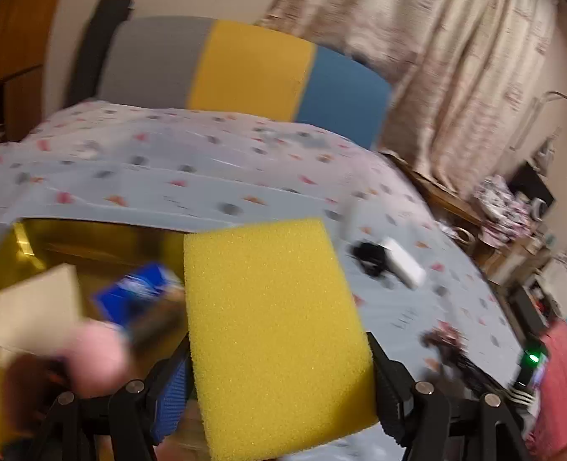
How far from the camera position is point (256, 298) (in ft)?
0.336

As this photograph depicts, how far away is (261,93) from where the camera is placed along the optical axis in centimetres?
83.7

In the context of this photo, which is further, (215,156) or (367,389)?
(215,156)

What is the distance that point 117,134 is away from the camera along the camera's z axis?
0.439 meters

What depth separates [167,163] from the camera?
0.463 metres

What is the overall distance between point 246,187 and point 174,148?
0.193 meters

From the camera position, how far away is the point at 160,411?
57mm

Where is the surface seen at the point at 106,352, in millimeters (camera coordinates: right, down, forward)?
(-118, 76, 126)

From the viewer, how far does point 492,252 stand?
1.613 m

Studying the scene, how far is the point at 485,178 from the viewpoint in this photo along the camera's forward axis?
1411mm

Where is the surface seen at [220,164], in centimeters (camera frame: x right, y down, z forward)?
(-13.2, -14.2, 52.1)

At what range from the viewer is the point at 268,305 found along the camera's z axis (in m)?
0.101

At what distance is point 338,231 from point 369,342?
0.363 meters

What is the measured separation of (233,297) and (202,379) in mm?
36

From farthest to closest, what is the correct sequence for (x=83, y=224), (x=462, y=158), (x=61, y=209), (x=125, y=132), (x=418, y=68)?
1. (x=462, y=158)
2. (x=418, y=68)
3. (x=125, y=132)
4. (x=61, y=209)
5. (x=83, y=224)

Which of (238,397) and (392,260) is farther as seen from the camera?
(392,260)

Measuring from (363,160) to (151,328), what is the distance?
0.658m
